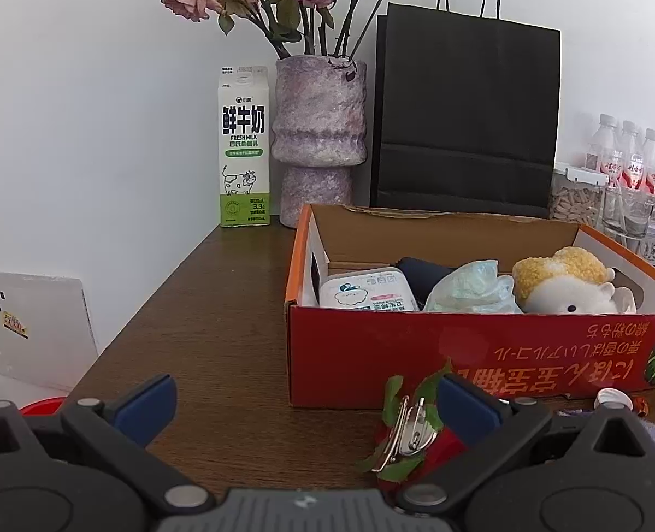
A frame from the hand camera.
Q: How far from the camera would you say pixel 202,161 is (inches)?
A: 25
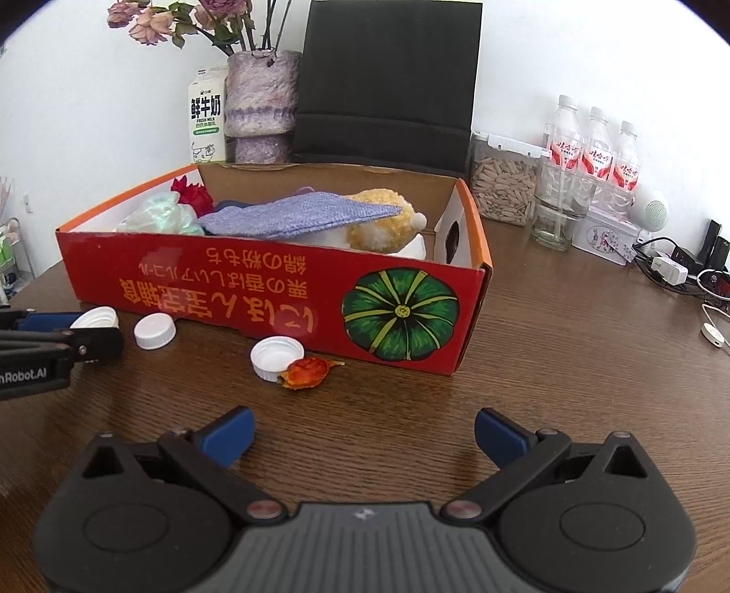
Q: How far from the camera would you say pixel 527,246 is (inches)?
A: 15
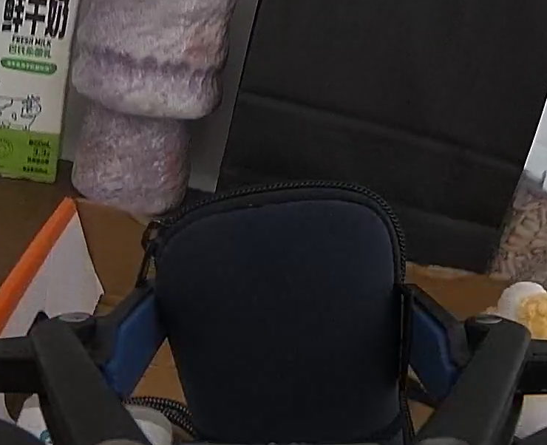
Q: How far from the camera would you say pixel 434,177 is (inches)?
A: 18
